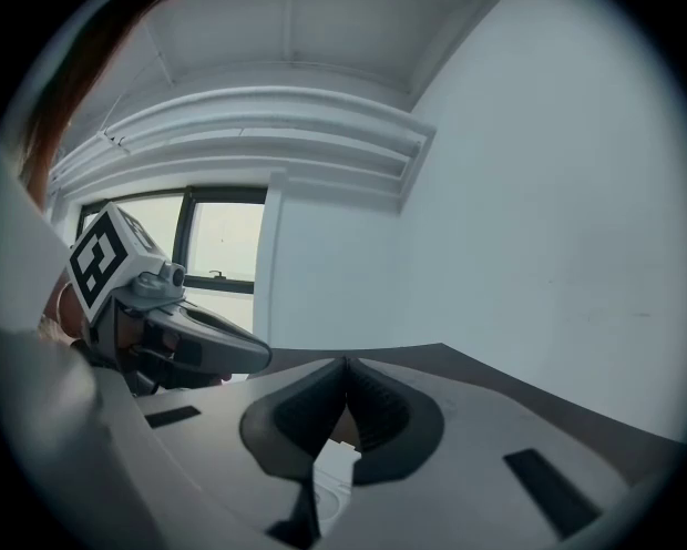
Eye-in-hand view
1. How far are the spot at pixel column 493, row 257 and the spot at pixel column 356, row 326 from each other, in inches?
42.0 in
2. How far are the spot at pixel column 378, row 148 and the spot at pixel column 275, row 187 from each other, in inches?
35.8 in
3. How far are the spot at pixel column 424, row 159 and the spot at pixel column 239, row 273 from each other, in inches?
73.2 in
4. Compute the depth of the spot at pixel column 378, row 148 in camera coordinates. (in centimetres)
119.2 cm
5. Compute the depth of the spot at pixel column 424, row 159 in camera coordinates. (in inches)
40.4 in
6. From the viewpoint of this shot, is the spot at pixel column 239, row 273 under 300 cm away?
yes
